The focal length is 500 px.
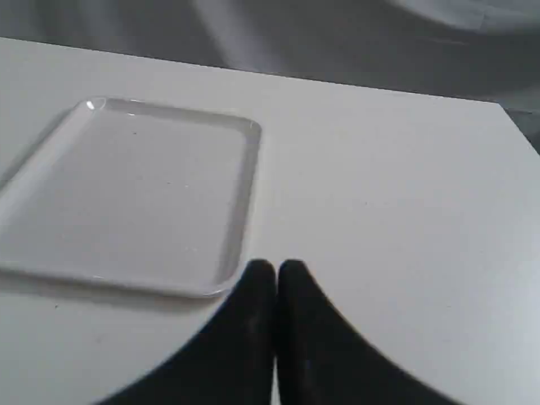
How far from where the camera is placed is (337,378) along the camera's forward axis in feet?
0.229

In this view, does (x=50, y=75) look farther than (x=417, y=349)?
Yes

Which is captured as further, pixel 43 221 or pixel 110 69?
pixel 110 69

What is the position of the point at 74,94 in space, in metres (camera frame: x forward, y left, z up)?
(0.507, 0.197, 0.109)

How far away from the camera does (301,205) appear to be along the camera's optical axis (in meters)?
0.415

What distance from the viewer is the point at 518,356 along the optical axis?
319 mm

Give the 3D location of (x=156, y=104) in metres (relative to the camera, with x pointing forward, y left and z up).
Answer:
(0.504, 0.114, 0.098)

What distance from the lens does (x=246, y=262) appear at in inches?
13.64

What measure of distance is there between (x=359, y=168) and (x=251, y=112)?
0.452 ft

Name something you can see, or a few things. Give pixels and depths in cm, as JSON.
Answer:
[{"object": "tray", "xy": [118, 186], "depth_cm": 39.5}]

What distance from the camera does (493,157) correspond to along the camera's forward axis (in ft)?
1.808

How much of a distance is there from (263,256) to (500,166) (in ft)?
1.039

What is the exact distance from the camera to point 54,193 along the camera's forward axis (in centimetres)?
37.4

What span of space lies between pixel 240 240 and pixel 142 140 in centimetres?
15.4

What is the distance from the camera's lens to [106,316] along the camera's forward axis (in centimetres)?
29.2

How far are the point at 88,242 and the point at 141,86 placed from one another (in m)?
0.262

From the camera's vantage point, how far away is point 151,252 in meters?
0.341
